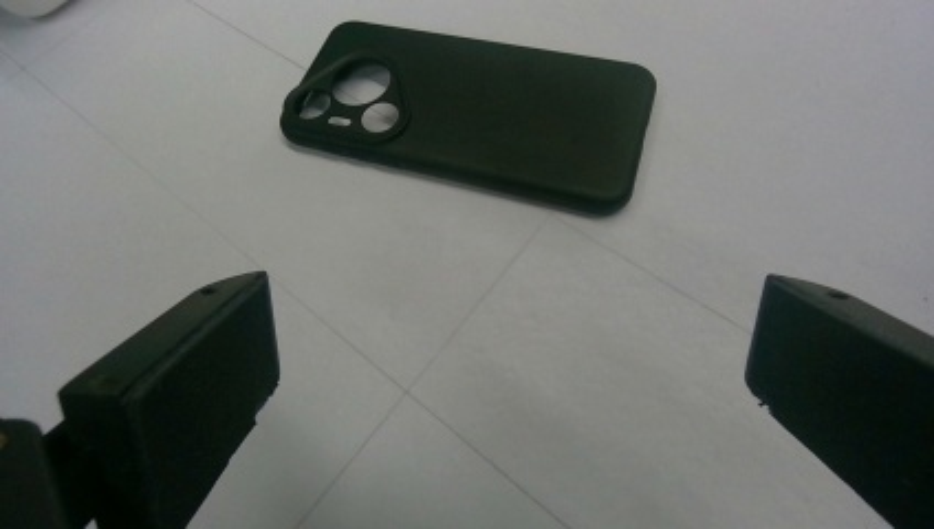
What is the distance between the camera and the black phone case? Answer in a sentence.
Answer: The black phone case lies at roughly 208 millimeters from the camera.
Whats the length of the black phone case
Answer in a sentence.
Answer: The real-world length of the black phone case comes to approximately 164 millimeters.
